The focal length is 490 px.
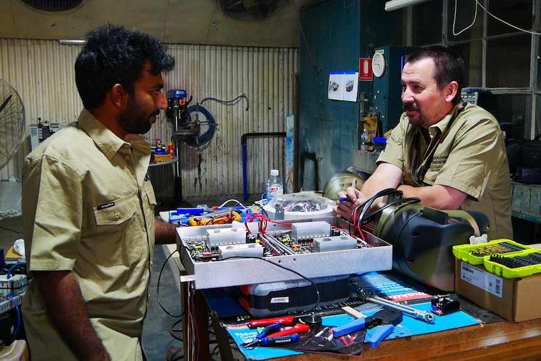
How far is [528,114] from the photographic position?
12.6ft

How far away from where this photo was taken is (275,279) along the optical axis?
1414 mm

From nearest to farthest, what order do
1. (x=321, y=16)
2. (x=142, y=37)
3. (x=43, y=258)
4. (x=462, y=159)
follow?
(x=43, y=258), (x=142, y=37), (x=462, y=159), (x=321, y=16)

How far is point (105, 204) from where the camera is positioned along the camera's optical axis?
1416mm

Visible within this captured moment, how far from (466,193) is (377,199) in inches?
14.1

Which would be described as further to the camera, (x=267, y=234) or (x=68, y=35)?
(x=68, y=35)

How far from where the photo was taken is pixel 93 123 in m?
1.50

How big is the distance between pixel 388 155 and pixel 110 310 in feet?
5.18

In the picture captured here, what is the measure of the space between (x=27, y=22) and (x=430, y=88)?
5.39 m

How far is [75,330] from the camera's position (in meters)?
1.34

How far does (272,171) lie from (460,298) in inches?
63.2

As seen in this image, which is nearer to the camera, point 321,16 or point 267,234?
point 267,234

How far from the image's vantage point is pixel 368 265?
4.89ft

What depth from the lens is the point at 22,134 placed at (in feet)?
15.2

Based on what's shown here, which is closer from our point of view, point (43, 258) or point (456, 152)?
point (43, 258)

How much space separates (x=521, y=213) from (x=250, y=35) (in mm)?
4565

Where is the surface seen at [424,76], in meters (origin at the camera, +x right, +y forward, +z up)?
(0.67, 2.15, 0.45)

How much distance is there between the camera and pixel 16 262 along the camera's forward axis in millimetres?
2590

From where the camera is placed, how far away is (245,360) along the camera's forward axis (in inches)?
49.2

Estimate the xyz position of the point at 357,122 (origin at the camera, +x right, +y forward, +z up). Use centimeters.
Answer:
(91, 518, 61)

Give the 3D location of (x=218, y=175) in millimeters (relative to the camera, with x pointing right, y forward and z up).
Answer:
(-758, 7129, 73)

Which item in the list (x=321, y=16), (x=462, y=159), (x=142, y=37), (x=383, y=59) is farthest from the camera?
(x=321, y=16)

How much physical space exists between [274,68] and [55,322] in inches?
244
